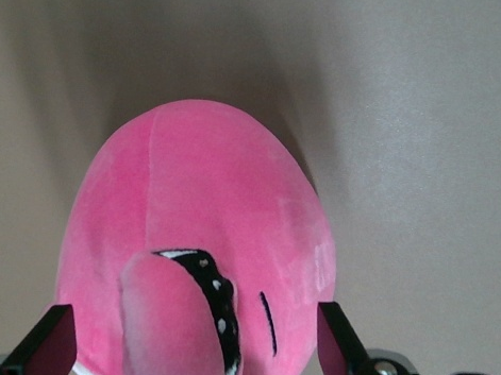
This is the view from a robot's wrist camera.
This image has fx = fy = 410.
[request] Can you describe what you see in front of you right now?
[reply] A rounded pink plush toy sits close to the camera on a plain grey-beige surface, with a black band with light spots and a short dark line on it. Parts of a gripper show at the lower left and lower right, and a soft shadow falls beyond the toy.
[request] Would the gripper still be short of the toy at <201, 203> after advancing 1 cm in the direction it points? Format: JSON
[reply] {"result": true}
[request] To get the tool pointing straight at the toy at <201, 203>, which way do I go and by how much? (Unit: centimetres) Format: JSON Use signs: + is right and down.
[reply] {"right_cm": 0.1, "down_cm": -3.9}
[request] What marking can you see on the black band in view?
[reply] The black band has small, light-coloured spots on it.
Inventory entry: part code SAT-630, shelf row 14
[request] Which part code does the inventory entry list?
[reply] Part code SAT-630
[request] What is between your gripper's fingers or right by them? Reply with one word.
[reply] Plush
